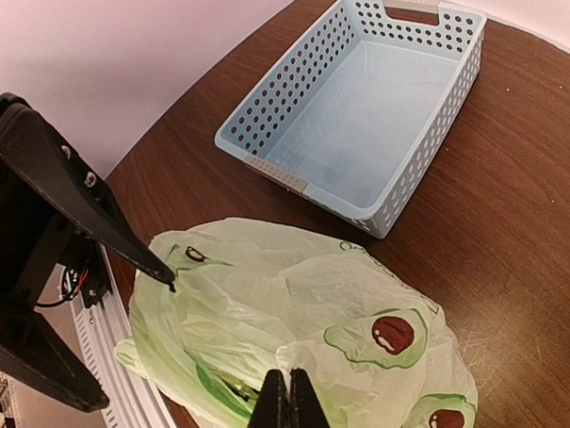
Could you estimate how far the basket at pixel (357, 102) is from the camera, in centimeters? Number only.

38.9

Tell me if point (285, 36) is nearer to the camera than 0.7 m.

Yes.

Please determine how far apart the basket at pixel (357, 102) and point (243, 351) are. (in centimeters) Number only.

35.6

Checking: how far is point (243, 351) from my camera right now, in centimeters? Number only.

11.3

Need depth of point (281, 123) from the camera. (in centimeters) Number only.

40.8

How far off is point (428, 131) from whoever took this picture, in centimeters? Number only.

24.4

